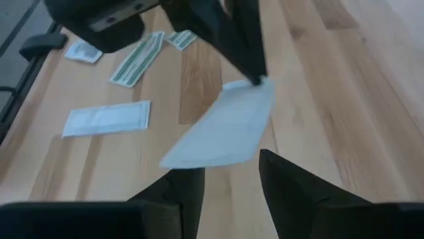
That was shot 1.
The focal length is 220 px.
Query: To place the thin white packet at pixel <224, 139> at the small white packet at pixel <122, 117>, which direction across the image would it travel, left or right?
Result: left
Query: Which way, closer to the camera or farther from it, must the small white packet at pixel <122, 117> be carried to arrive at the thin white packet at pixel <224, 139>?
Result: closer
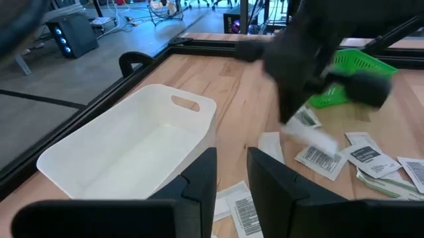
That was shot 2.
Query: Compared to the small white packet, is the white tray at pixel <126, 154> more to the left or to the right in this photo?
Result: left
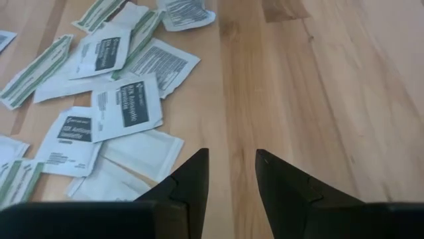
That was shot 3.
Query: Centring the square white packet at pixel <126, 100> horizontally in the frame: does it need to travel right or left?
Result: right
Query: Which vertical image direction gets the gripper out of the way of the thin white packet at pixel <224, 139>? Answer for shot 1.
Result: down
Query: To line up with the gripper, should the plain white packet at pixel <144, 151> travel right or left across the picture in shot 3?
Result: right
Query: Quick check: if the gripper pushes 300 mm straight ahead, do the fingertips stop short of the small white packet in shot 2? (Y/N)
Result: N.
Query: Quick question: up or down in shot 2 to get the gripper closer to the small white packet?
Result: down
